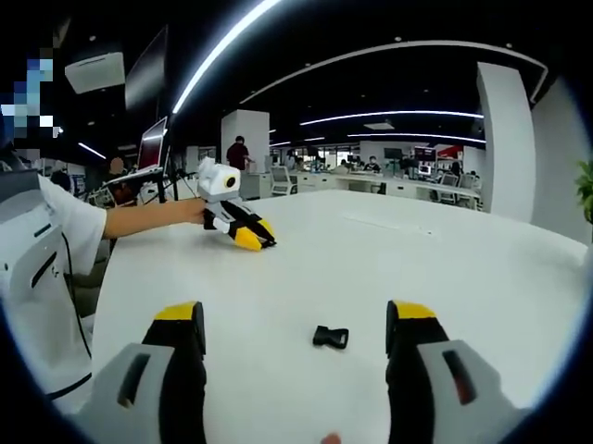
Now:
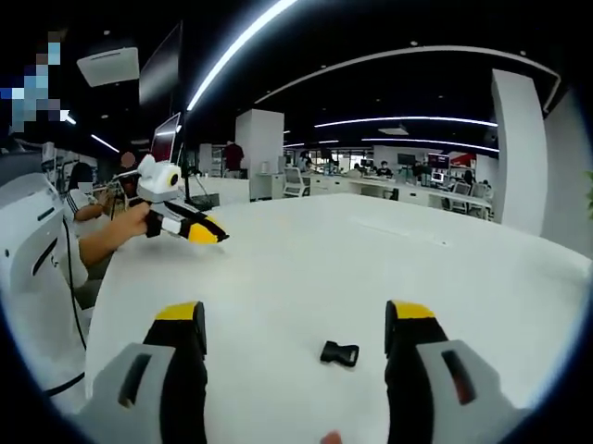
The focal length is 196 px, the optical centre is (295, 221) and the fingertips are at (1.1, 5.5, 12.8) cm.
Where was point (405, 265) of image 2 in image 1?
[394, 255]
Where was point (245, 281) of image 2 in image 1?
[240, 277]
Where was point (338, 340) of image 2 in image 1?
[329, 325]
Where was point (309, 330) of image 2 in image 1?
[301, 318]
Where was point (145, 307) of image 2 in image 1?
[147, 306]
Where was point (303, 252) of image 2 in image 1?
[293, 247]
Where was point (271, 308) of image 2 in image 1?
[266, 300]
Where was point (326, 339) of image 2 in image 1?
[317, 324]
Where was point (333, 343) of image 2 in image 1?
[324, 328]
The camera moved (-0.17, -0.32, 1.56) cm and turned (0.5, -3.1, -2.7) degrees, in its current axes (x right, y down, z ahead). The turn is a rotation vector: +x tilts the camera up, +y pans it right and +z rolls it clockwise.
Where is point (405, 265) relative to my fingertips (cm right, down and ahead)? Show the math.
Same point in image 1: (394, 255)
Lens distortion: too large to triangulate
Estimated depth ≈ 29.5 cm
Right of the camera ≈ 18.9 cm
Down from the camera ≈ 7.5 cm
From the fingertips = (right, down, depth) − fingertips = (18.9, 7.5, 29.5) − (1.1, 5.5, 12.8) = (17.8, 2.0, 16.7) cm
Would the fingertips close on that exact spot? no
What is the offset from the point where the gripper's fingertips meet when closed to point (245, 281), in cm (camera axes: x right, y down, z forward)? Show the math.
Same point in image 1: (240, 277)
Lens distortion: small
Without the rotation = (240, 277) rotated by (-0.5, 3.1, 2.7) degrees = (249, 276)
Shift in y = 276 − 281 = -5 px, too small to triangulate
Estimated depth ≈ 24.3 cm
Right of the camera ≈ -6.7 cm
Down from the camera ≈ 7.9 cm
From the fingertips = (right, down, depth) − fingertips = (-6.7, 7.9, 24.3) − (1.1, 5.5, 12.8) = (-7.8, 2.4, 11.5) cm
Would the fingertips close on that exact spot? no
